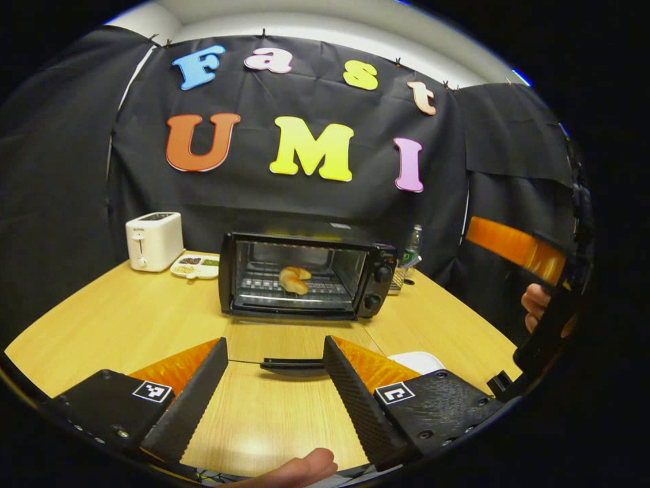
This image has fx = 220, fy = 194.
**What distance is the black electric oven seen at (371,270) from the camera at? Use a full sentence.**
In this image, the depth of the black electric oven seen at (371,270) is roughly 394 mm.

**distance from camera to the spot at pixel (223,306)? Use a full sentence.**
From where the picture was taken, the spot at pixel (223,306) is about 354 mm away.

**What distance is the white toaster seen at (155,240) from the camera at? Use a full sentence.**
The white toaster seen at (155,240) has a depth from the camera of 423 mm.

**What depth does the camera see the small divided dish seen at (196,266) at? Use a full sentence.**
The distance from the camera to the small divided dish seen at (196,266) is 501 mm.

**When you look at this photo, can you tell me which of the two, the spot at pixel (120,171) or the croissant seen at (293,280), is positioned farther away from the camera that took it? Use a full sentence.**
Comparing the spot at pixel (120,171) with the croissant seen at (293,280), the object at greater depth is the spot at pixel (120,171).

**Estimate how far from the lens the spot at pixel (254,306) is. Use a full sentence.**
The camera is separated from the spot at pixel (254,306) by 377 mm.

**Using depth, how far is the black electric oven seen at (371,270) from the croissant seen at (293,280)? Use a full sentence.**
The 3D distance between the black electric oven seen at (371,270) and the croissant seen at (293,280) comes to 159 mm.

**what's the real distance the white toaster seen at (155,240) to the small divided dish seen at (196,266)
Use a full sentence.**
In the real scene, the white toaster seen at (155,240) and the small divided dish seen at (196,266) are separated by 139 mm, point to point.

